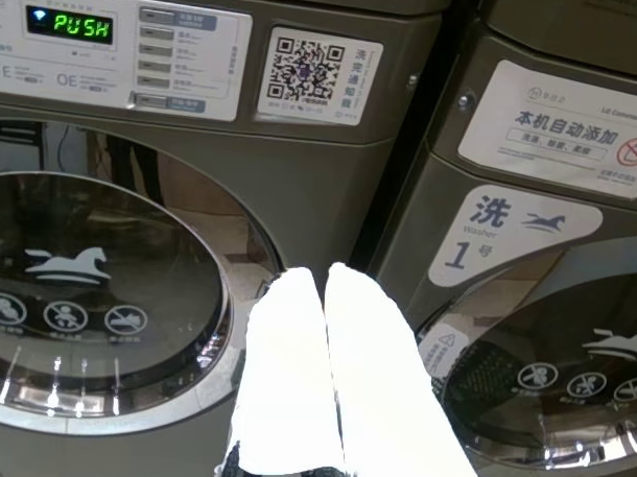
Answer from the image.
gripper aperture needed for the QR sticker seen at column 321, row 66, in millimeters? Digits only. 96
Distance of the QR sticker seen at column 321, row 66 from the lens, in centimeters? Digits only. 61.1
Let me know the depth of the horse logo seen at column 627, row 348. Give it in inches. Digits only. 35.4
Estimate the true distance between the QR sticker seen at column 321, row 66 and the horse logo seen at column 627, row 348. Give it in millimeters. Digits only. 580
